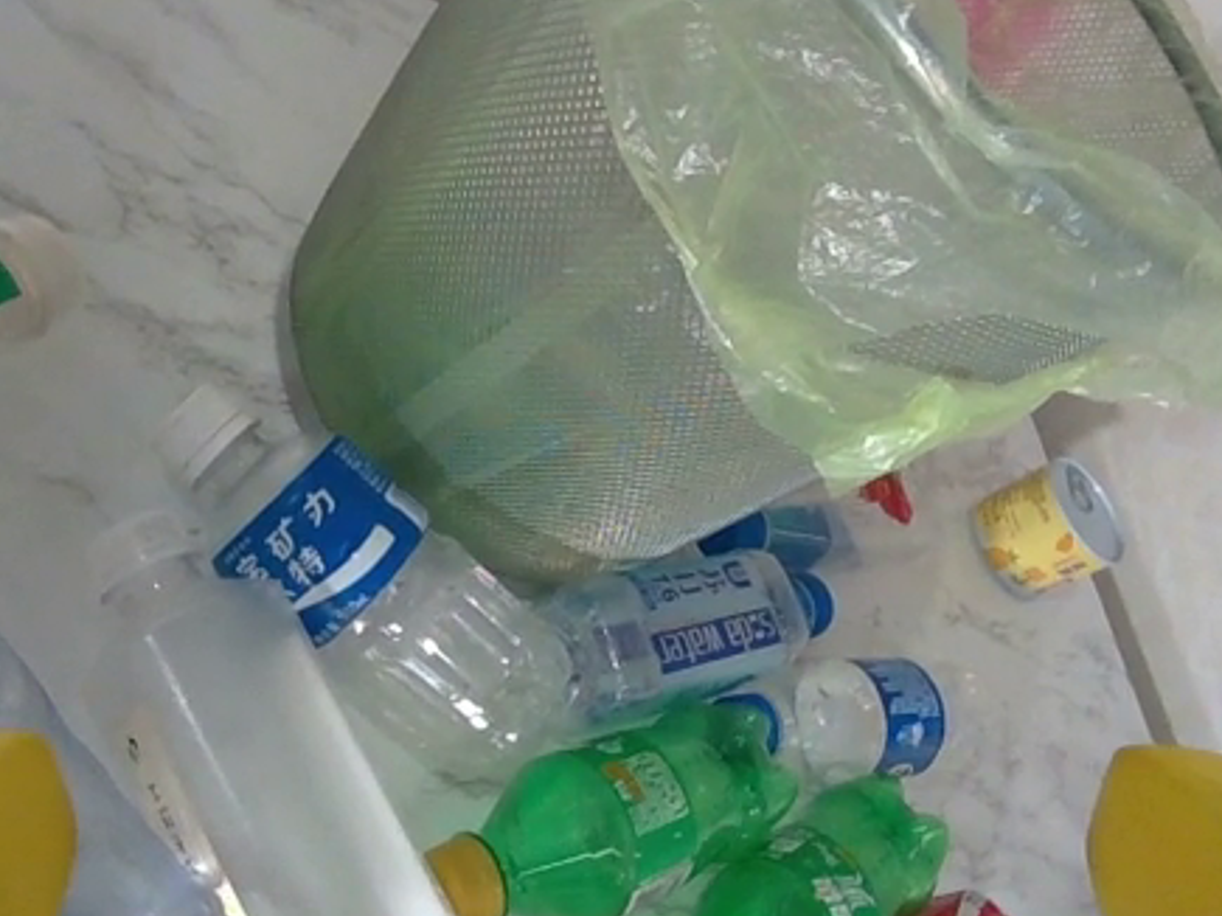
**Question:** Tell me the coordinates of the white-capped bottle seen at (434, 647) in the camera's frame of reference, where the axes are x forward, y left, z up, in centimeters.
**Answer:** (36.6, 4.5, -6.5)

